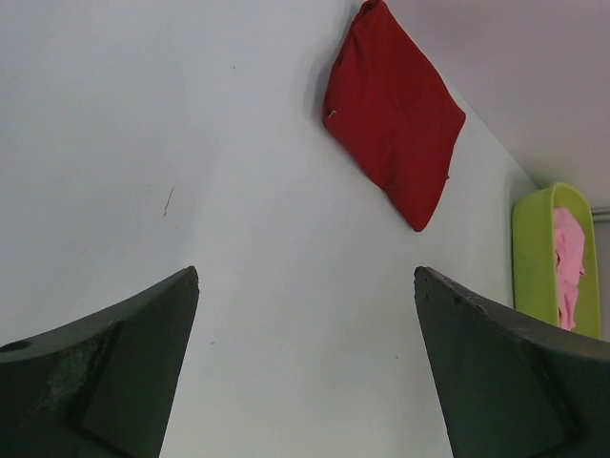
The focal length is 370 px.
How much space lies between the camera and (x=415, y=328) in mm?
503

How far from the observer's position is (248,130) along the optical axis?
0.35 m

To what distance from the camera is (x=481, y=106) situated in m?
0.65

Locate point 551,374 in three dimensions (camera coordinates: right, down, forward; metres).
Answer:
(0.043, 0.025, 0.065)

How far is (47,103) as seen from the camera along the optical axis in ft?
0.83

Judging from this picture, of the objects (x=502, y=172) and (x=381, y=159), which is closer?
(x=381, y=159)

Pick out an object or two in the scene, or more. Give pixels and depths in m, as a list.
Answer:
- red t-shirt (396, 115): 0.449 m
- yellow-green bin (533, 238): 0.684 m
- pink garment (568, 259): 0.740 m

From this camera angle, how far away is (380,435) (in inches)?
17.41

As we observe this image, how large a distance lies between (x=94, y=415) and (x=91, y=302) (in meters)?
0.21

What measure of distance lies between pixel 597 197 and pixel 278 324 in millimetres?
856

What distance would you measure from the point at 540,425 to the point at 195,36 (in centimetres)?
36.0

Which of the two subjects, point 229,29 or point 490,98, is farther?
point 490,98

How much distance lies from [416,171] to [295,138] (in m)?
0.17

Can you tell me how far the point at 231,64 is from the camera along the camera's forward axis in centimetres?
34.8

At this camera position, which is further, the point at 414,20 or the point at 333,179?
the point at 414,20

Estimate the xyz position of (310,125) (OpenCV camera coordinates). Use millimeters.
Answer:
(2, -116, 407)

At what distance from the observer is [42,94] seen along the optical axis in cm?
25.0

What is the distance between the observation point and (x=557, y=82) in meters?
0.57
